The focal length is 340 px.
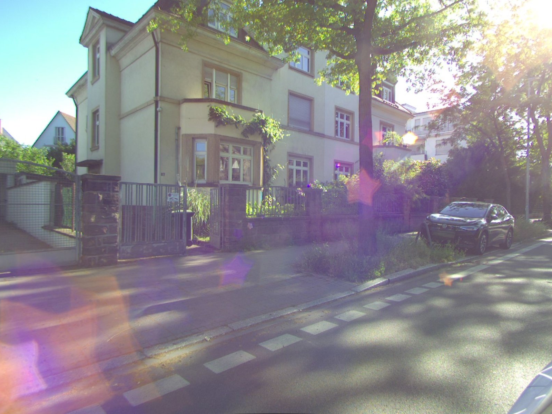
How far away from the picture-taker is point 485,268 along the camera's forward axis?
828cm

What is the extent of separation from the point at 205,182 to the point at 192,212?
1.73 meters

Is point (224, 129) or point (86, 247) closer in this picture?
point (86, 247)

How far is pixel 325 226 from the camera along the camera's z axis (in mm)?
12022

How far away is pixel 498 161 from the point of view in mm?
27643

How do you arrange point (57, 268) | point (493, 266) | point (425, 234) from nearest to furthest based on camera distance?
point (57, 268) → point (493, 266) → point (425, 234)

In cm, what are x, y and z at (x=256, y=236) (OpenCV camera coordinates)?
(-57, 83, 988)

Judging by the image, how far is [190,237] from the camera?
1055cm

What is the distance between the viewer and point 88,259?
22.5 ft

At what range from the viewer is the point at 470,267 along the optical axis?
8.34 meters

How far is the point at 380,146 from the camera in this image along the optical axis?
23063 millimetres

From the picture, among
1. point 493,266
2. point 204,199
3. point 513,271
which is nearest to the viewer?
point 513,271

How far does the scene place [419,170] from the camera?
2458 centimetres

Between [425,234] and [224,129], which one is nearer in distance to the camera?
[425,234]

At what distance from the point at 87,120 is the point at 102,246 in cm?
1343

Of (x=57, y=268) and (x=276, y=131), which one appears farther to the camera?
(x=276, y=131)

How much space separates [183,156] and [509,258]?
11.4m

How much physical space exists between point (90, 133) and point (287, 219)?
490 inches

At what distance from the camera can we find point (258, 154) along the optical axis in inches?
583

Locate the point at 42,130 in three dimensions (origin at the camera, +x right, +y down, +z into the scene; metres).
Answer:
(-36.14, -11.30, 52.62)

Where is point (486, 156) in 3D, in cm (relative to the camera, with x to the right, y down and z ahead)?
(1645, -381, 2674)

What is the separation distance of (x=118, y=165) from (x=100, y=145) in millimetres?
1218

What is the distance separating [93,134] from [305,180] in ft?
36.9
